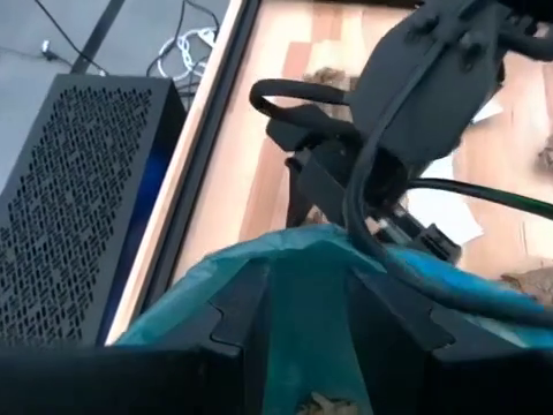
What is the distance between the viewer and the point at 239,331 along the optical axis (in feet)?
0.208

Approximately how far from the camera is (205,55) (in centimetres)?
155.6

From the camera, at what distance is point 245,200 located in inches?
15.47

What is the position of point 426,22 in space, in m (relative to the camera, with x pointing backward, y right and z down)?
(-0.173, 0.070, -0.086)

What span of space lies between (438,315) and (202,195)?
348 mm

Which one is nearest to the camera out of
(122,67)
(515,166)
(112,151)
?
(515,166)

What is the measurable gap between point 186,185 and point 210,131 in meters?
0.073

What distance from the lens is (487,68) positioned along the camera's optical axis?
0.544ft

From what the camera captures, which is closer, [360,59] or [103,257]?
[360,59]

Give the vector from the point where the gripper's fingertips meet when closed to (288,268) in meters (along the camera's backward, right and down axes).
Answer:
(-0.004, -0.007, -0.002)

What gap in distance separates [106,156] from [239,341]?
2.229 ft

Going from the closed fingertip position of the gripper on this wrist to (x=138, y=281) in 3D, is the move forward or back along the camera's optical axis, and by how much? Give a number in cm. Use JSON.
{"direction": "forward", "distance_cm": 23.6}

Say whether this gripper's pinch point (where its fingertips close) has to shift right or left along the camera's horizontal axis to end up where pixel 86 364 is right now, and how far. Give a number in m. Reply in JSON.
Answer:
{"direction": "left", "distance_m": 0.028}

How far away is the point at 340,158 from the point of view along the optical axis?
237 mm

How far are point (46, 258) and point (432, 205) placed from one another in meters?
0.564

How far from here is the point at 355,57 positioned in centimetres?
47.1

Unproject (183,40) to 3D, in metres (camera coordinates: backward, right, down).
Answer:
(-1.602, -0.397, -0.712)

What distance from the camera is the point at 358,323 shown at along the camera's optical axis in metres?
0.091

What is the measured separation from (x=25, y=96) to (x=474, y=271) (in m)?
1.792

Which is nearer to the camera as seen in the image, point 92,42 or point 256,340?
point 256,340

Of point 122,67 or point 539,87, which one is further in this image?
point 122,67

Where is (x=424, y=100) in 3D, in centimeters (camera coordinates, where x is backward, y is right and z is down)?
(-18.0, 7.2, -5.1)

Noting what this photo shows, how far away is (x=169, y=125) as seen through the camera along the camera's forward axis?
2.374 ft

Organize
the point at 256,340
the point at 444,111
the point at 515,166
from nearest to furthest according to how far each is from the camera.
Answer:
the point at 256,340, the point at 444,111, the point at 515,166

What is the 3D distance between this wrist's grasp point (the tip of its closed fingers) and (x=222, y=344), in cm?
5.4

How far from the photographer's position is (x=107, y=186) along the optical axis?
0.634 metres

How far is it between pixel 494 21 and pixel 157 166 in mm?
601
